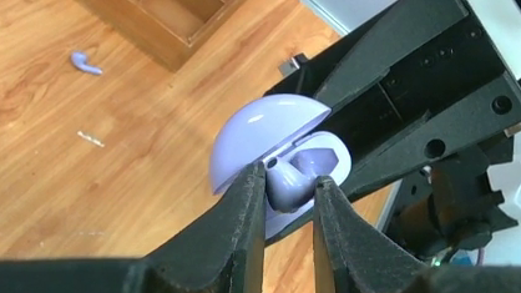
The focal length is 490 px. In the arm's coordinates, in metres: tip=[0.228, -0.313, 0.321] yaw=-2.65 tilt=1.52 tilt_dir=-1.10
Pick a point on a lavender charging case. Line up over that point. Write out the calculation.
Lavender charging case: pixel (271, 132)
Spot straight below the gripper: (288, 179)
Offset right in the picture ≈ -0.009 m
Offset up in the picture ≈ 0.011 m
Picture right, in the arm's axes = (cos(yaw), sin(yaw)) = (cos(-2.65), sin(-2.65)) = (-0.882, -0.472)
Picture up, in the arm's axes = (-sin(yaw), cos(yaw)) = (0.472, -0.882)
Move = offset right × picture right + offset up × picture up = -0.009 × (-0.882, -0.472) + 0.011 × (0.472, -0.882) = (0.013, -0.005) m
Goal = tip + move = (0.228, -0.313) + (0.013, -0.005) = (0.241, -0.318) m
Distance to move = √(0.013² + (-0.005)²) = 0.014 m
Lined up already (within 0.02 m)? 0.014 < 0.02, so yes
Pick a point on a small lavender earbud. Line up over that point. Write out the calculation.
Small lavender earbud: pixel (79, 59)
Spot straight below the gripper: (288, 179)
Offset right in the picture ≈ -0.094 m
Offset up in the picture ≈ 0.257 m
Picture right, in the arm's axes = (cos(yaw), sin(yaw)) = (cos(-2.65), sin(-2.65)) = (-0.882, -0.472)
Picture up, in the arm's axes = (-sin(yaw), cos(yaw)) = (0.472, -0.882)
Move = offset right × picture right + offset up × picture up = -0.094 × (-0.882, -0.472) + 0.257 × (0.472, -0.882) = (0.204, -0.182) m
Goal = tip + move = (0.228, -0.313) + (0.204, -0.182) = (0.432, -0.495) m
Distance to move = √(0.204² + (-0.182)²) = 0.273 m
Lined up already (within 0.02 m)? 0.273 ≥ 0.02, so no
